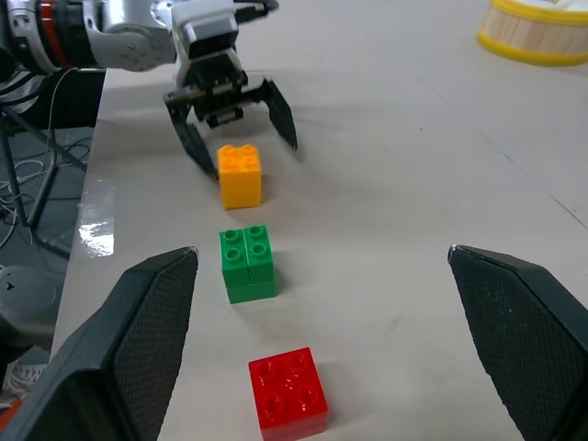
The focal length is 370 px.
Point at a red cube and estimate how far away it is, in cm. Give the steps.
Location: (288, 386)
Endpoints: (255, 405), (322, 388)
Size in the image = √((322 - 255)² + (405 - 388)²) = 69 px
True size ≈ 3.1 cm
Distance = focal length · true size / size in the image = 370 · 3.1 / 69 = 16.6 cm
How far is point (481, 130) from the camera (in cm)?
37.7
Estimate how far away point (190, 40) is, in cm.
25.4
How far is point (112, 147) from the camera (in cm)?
36.0
